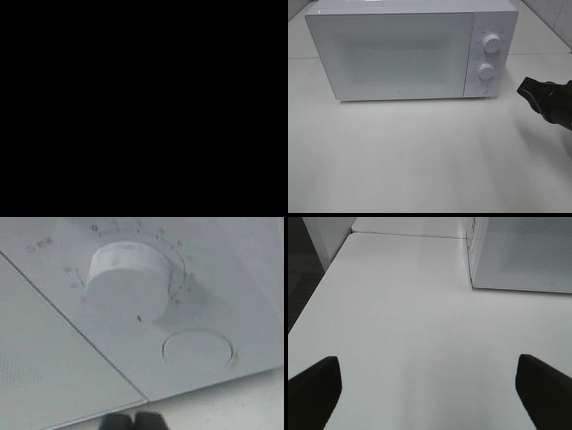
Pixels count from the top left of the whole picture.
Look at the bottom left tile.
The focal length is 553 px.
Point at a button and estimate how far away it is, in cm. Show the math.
Location: (199, 349)
Endpoints: (162, 354), (234, 354)
Size in pixels = 234 − 162 = 72 px
Real size ≈ 3.7 cm
Distance from the camera = focal length × real size / size in pixels = 553 × 3.7 / 72 = 28.4 cm
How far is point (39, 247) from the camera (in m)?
0.241
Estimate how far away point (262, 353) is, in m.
0.283
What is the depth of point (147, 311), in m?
0.245
